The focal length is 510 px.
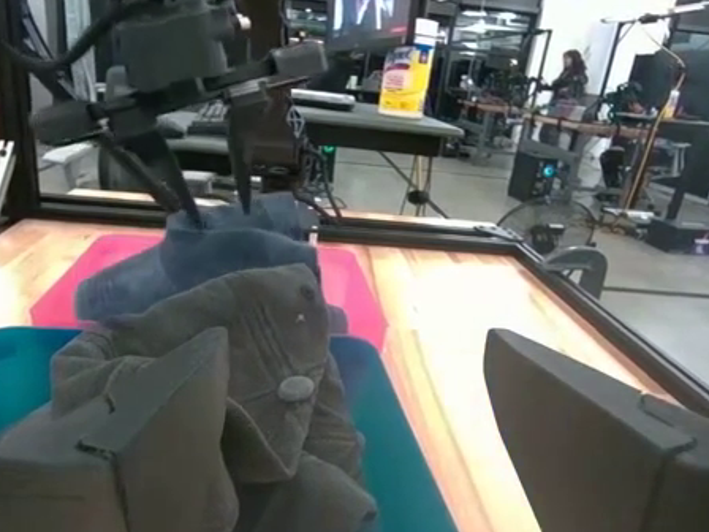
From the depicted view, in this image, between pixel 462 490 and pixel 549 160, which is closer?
pixel 462 490

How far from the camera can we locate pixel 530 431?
0.091 metres

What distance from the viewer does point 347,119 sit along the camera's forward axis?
1.143 meters

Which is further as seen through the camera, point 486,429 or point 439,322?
point 439,322

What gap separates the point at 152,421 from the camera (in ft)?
0.212

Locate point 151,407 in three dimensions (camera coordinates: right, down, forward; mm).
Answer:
(-28, 19, 67)

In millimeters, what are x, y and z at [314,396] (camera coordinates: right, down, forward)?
(-22, 68, 266)

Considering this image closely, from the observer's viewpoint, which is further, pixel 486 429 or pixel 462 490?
pixel 486 429

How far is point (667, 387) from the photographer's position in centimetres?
50.9

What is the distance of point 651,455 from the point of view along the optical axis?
6.5cm

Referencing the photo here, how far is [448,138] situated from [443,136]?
0.013 m

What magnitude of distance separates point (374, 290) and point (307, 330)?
0.347 meters

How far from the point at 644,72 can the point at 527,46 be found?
1.017 m

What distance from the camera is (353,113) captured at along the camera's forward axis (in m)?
1.227

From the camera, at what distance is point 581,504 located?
0.257 ft

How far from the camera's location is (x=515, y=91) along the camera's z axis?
4979mm

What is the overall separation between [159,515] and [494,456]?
1.235ft

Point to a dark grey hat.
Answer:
(239, 388)
